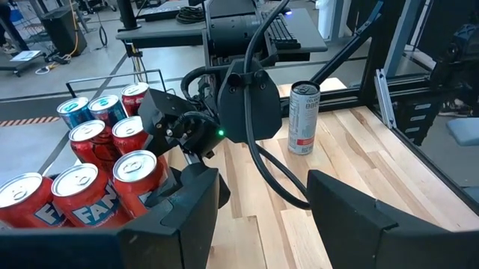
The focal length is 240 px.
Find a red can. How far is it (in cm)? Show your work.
Pixel: (140, 176)
Edges: (119, 194), (161, 166)
Size in pixels = √((161 − 119)² + (194 − 166)²) = 50 px
Real size ≈ 6.2 cm
Depth = focal length × real size ÷ size in pixels = 240 × 6.2 ÷ 50 = 29.8 cm
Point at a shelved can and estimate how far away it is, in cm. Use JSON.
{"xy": [72, 109], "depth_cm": 42.3}
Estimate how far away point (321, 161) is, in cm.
52.3
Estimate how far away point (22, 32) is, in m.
3.84
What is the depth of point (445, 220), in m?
0.40
